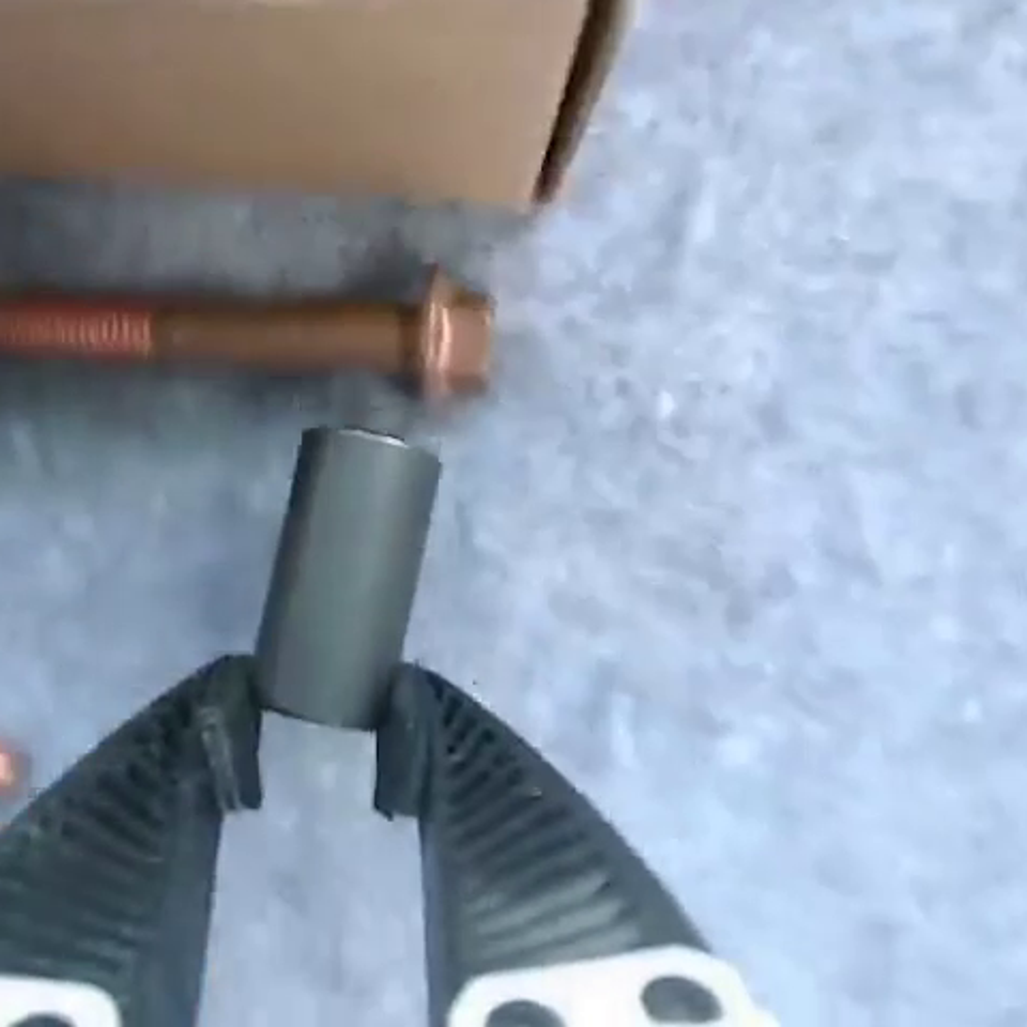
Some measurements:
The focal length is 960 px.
Prompt: What's the real length of the dark sleeve, longest dimension?
[1] 6.7 centimetres [2] 3.5 centimetres
Response: 2

Prompt: Confirm or deny: the dark sleeve is wider than 3 centimetres.
[1] Yes [2] No
Response: 2

Prompt: depth from camera for the lone bolt
[1] 13.6 centimetres [2] 9.3 centimetres
Response: 1

